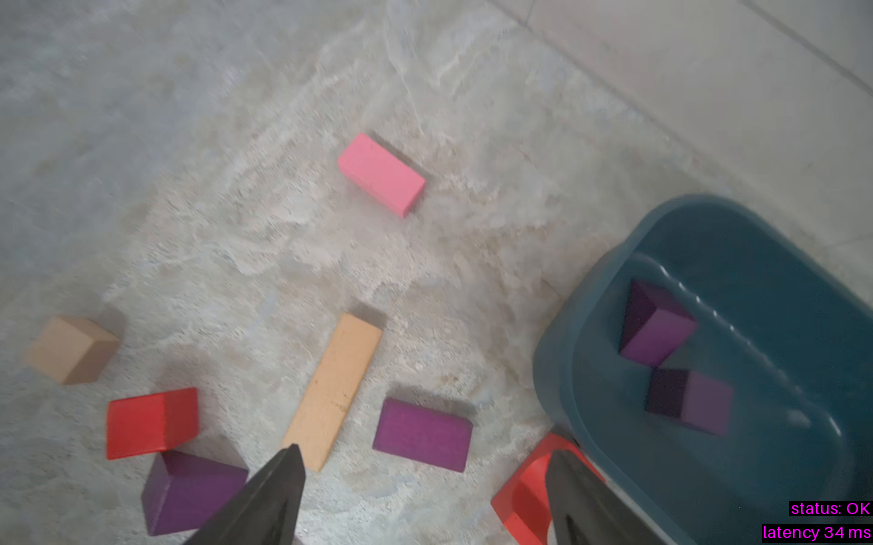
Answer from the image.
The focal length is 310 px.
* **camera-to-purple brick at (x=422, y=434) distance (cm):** 19.4
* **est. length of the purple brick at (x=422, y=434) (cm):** 5.9
